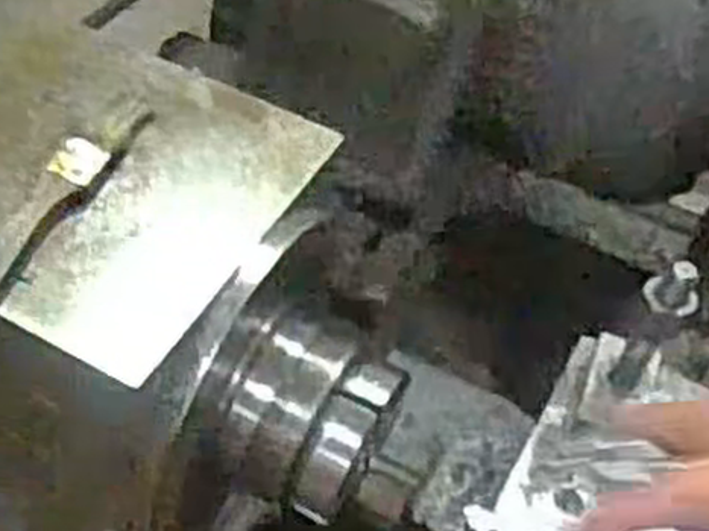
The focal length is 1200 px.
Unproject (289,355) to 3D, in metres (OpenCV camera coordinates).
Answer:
(-0.026, 0.035, 0.464)

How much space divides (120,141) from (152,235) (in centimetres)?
4.4

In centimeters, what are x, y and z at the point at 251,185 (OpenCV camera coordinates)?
(-4.0, -3.0, 46.1)

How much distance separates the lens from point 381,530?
0.587 m

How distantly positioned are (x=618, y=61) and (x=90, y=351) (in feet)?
1.291

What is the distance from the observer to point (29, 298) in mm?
405

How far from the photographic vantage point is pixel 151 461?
427 millimetres

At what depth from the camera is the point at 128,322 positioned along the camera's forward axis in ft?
1.351

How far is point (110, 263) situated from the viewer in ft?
1.400

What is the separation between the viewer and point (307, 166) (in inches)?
18.58

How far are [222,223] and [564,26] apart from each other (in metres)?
0.309

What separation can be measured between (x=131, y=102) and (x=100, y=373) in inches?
5.28

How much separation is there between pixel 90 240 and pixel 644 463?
7.93 inches

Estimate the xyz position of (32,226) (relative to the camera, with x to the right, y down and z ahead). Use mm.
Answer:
(-118, -15, 427)

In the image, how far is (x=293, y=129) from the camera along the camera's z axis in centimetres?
48.1

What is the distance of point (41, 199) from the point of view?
436mm

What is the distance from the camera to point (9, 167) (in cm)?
44.6

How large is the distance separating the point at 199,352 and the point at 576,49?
13.96 inches
